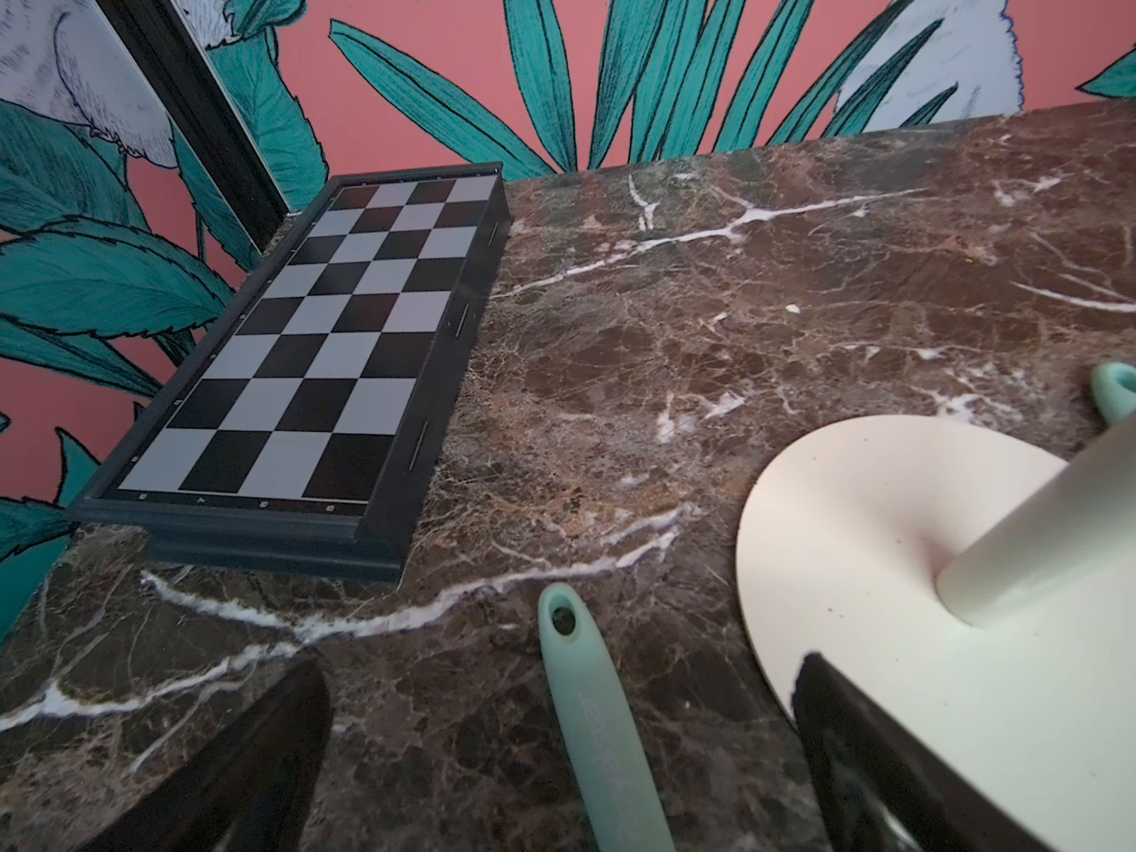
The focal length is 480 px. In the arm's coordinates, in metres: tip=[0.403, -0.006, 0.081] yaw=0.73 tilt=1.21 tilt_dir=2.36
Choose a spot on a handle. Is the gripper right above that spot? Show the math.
Handle: at (604, 750)
Going straight down, the gripper lands at: (586, 741)
Error right in the picture ≈ 0.005 m
Error up in the picture ≈ -0.002 m
Picture right, in the arm's axes = (cos(yaw), sin(yaw)) = (cos(0.73), sin(0.73)) = (0.745, 0.667)
Picture up, in the arm's axes = (-sin(yaw), cos(yaw)) = (-0.667, 0.745)
Move = error right × picture right + error up × picture up = 0.005 × (0.745, 0.667) + (-0.002) × (-0.667, 0.745) = (0.005, 0.002) m
Target = tip + move = (0.403, -0.006) + (0.005, 0.002) = (0.408, -0.004) m
Length of the move = √(0.005² + 0.002²) = 0.005 m
Lined up (within 0.02 m)? 0.005 < 0.02, so yes
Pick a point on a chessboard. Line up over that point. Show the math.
Chessboard: at (292, 427)
Going straight down, the gripper lands at: (586, 741)
Error right in the picture ≈ -0.113 m
Error up in the picture ≈ 0.101 m
Picture right, in the arm's axes = (cos(yaw), sin(yaw)) = (cos(0.73), sin(0.73)) = (0.745, 0.667)
Picture up, in the arm's axes = (-sin(yaw), cos(yaw)) = (-0.667, 0.745)
Move = error right × picture right + error up × picture up = -0.113 × (0.745, 0.667) + 0.101 × (-0.667, 0.745) = (-0.152, 0.000) m
Target = tip + move = (0.403, -0.006) + (-0.152, 0.000) = (0.251, -0.006) m
Length of the move = √((-0.152)² + 0.000²) = 0.152 m
Lined up to begin with (within 0.02 m)? 0.152 ≥ 0.02, so no
